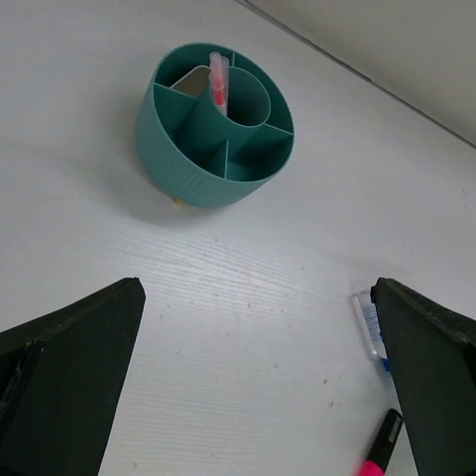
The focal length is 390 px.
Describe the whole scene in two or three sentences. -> A teal divided holder sits on a pale, slightly marked surface with clear and pinkish-red slim items standing in it. On the right, a white and blue object and a black and pink pen-like item are partly hidden by a dark gripper finger. Another dark finger shows at the lower left.
How far are you from the point at pixel [369, 322]? Measure from the fingertips. Report lengths in cm. Answer in JSON. -> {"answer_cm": 38.4}
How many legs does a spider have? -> Eight
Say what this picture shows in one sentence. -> A round teal organizer with compartments stands on a white surface, with a few small items nearby and dark gripper fingers at the edges.
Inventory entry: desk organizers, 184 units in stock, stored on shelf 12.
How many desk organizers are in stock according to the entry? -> 184 units
Is the tub at pixel [213, 129] on the gripper's line, within 4 cm? Answer in JSON. -> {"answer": false}
